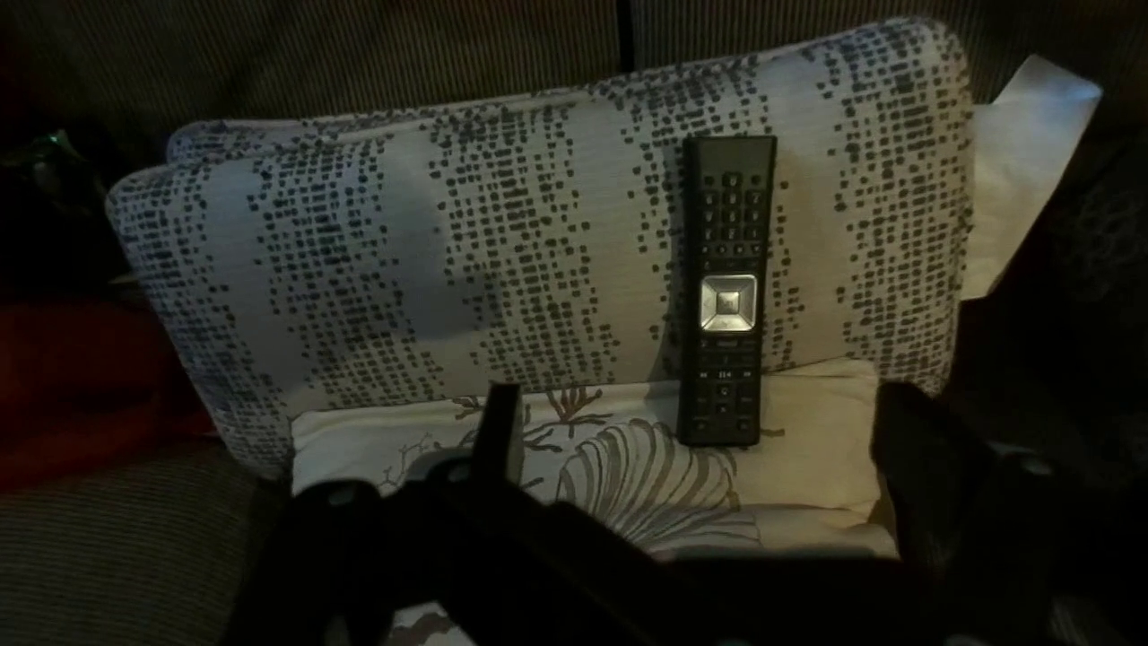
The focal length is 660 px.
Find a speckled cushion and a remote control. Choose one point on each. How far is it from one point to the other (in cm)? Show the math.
Speckled cushion: at (538, 243), depth ~ 39.9 cm
Remote control: at (727, 260), depth ~ 37.8 cm
Difference across the image ~ 11.1 cm
Depth difference = 39.9 - 37.8 = 2.1 cm
Straight-line distance = sqrt(difference across the image**2 + depth difference**2) = sqrt(11.1**2 + 2.1**2) = 11.3 cm
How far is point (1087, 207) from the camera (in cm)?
49.4
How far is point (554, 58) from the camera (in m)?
0.51
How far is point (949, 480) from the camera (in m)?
0.13
